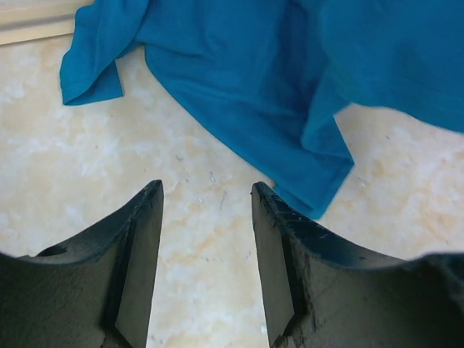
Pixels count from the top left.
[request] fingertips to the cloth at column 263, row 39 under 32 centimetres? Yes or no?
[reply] Yes
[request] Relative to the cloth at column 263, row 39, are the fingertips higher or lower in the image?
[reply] Lower
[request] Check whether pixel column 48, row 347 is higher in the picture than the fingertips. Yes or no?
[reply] No
